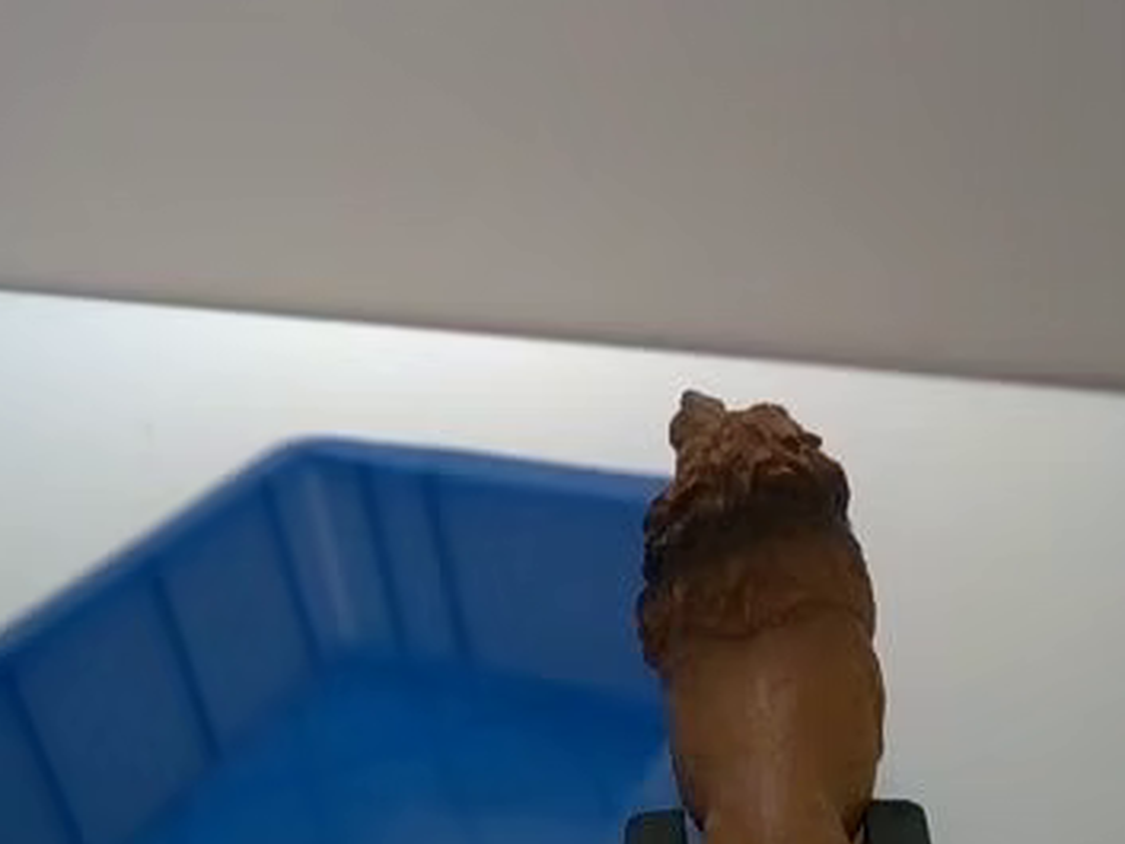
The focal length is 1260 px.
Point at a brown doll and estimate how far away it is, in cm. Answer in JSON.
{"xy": [756, 606], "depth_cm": 16.8}
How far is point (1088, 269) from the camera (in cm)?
53.2
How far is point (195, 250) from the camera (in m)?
0.684
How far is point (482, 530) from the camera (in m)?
0.360
